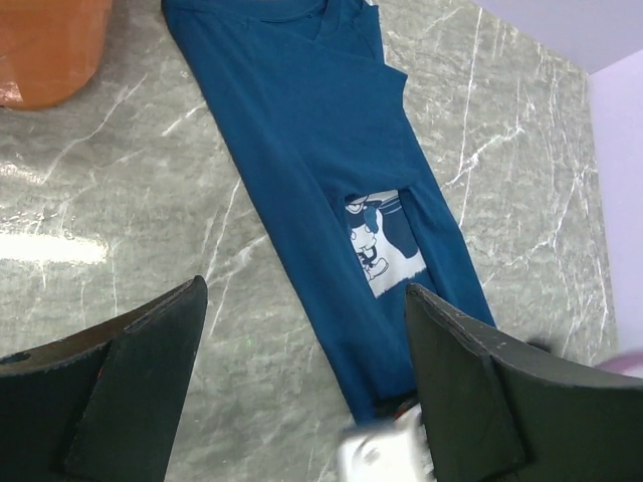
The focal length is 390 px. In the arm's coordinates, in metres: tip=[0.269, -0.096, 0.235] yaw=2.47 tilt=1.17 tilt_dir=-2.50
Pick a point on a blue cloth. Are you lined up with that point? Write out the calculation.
Blue cloth: at (299, 89)
Spot straight below the gripper: (179, 310)
Error right in the picture ≈ 0.103 m
Error up in the picture ≈ 0.242 m
Picture right, in the arm's axes = (cos(yaw), sin(yaw)) = (cos(2.47), sin(2.47)) = (-0.783, 0.622)
Picture up, in the arm's axes = (-sin(yaw), cos(yaw)) = (-0.622, -0.783)
Move = error right × picture right + error up × picture up = 0.103 × (-0.783, 0.622) + 0.242 × (-0.622, -0.783) = (-0.231, -0.125) m
New position = tip + move = (0.269, -0.096) + (-0.231, -0.125) = (0.038, -0.221) m
Length of the move = √((-0.231)² + (-0.125)²) = 0.263 m
Lined up (within 0.02 m)? 0.263 ≥ 0.02, so no
